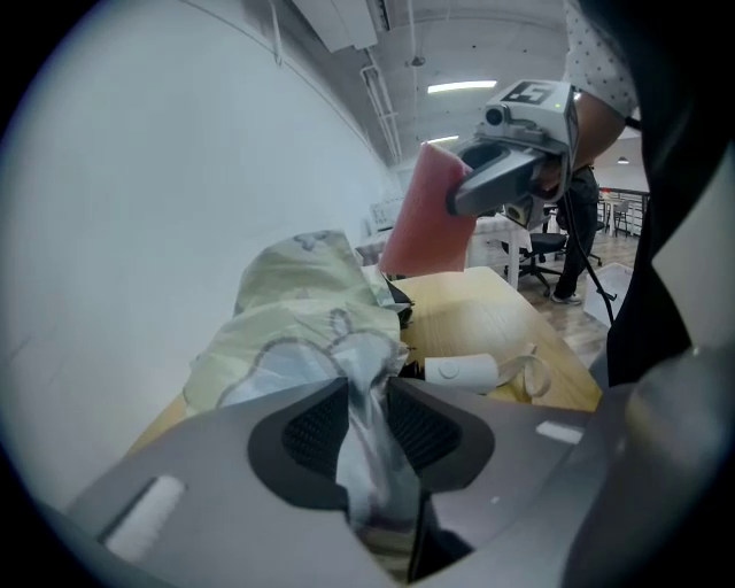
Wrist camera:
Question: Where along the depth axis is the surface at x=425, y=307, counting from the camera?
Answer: Depth: 29 centimetres.

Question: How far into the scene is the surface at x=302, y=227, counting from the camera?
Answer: 69 centimetres, roughly.

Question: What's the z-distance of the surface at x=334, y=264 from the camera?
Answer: It's about 17 centimetres away.

